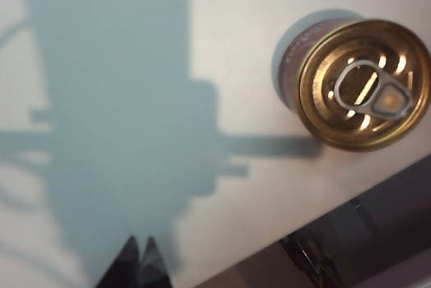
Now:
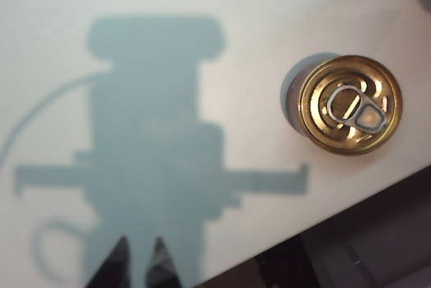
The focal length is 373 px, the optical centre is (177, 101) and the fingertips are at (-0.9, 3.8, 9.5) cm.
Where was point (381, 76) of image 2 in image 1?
[407, 46]
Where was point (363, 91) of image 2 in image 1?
[381, 66]
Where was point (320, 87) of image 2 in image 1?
[326, 64]
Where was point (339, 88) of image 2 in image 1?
[350, 65]
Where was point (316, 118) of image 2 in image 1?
[319, 105]
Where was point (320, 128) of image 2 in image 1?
[325, 117]
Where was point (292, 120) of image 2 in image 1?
[288, 103]
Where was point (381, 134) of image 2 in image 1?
[404, 119]
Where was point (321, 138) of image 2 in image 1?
[326, 130]
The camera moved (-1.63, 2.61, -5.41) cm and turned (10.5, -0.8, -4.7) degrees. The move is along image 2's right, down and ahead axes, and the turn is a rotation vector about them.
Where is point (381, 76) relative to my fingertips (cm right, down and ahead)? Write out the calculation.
Match in image 1: (407, 46)
Lens distortion: small
With the camera's turn undone = (407, 46) rotated by (-10.5, 0.8, 4.7) degrees = (414, 134)
Shift in y = 134 - 76 = 58 px
Pixels from centre = 134 - 101 = 33 px
Depth = (focal length * move down - pixels from centre * move ahead) / shift = (373 * 2.61 - 33 * (-5.41)) / 58 = (973.53 - (-178.53)) / 58 = 1152.06 / 58 = 19.9 cm
Right of the camera = (x - centre x) * depth / focal length = (381 - 177) * 19.9 / 373 = 10.9 cm
Down from the camera = (y - centre y) * depth / focal length = (76 - 101) * 19.9 / 373 = -1.3 cm
From the fingertips = (right, down, depth) - fingertips = (10.9, -1.3, 19.9) - (-0.9, 3.8, 9.5) = (11.8, -5.1, 10.4) cm
Between the fingers? no
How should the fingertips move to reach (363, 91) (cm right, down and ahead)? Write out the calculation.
Match in image 1: (381, 66)
Lens distortion: small
With the camera's turn undone = (381, 66) rotated by (-10.5, 0.8, 4.7) degrees = (388, 152)
Shift in y = 152 - 91 = 61 px
Pixels from centre = 152 - 101 = 51 px
Depth = (focal length * move down - pixels from centre * move ahead) / shift = (373 * 2.61 - 51 * (-5.41)) / 61 = (973.53 - (-275.91)) / 61 = 1249.44 / 61 = 20.5 cm
Right of the camera = (x - centre x) * depth / focal length = (363 - 177) * 20.5 / 373 = 10.2 cm
Down from the camera = (y - centre y) * depth / focal length = (91 - 101) * 20.5 / 373 = -0.5 cm
From the fingertips = (right, down, depth) - fingertips = (10.2, -0.5, 20.5) - (-0.9, 3.8, 9.5) = (11.1, -4.3, 11.0) cm
Between the fingers? no
